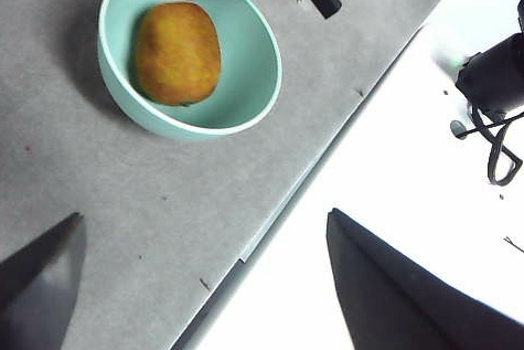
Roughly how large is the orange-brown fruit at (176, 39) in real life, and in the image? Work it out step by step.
Actual size ≈ 7.0 cm
Endpoints: (176, 1), (176, 105)
Size in pixels = 105 - 1 = 104 px
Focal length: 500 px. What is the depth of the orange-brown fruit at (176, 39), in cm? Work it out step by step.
Depth = focal length * actual size / size in pixels = 500 * 7.0 / 104 = 33.7 cm
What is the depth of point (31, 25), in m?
0.344
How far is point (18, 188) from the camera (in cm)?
30.0
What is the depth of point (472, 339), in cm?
7.0
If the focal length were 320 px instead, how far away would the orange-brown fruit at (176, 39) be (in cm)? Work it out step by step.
Depth = focal length * actual size / size in pixels = 320 * 7.0 / 104 = 21.5 cm
